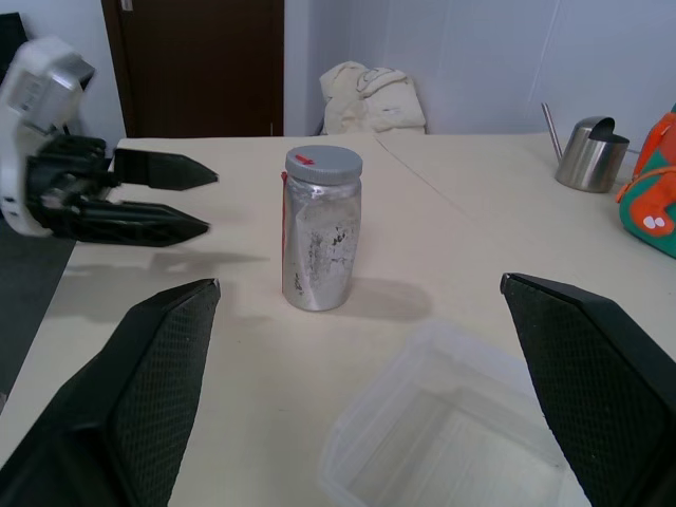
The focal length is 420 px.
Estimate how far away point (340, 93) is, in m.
1.408
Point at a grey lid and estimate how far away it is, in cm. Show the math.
Pixel: (318, 164)
Edge pixels: (285, 164), (361, 164)
Size in pixels = 361 - 285 = 76 px
True size ≈ 4.8 cm
Depth = focal length · true size / size in pixels = 420 · 4.8 / 76 = 26.5 cm
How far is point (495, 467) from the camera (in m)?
0.211
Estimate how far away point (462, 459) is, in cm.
21.3
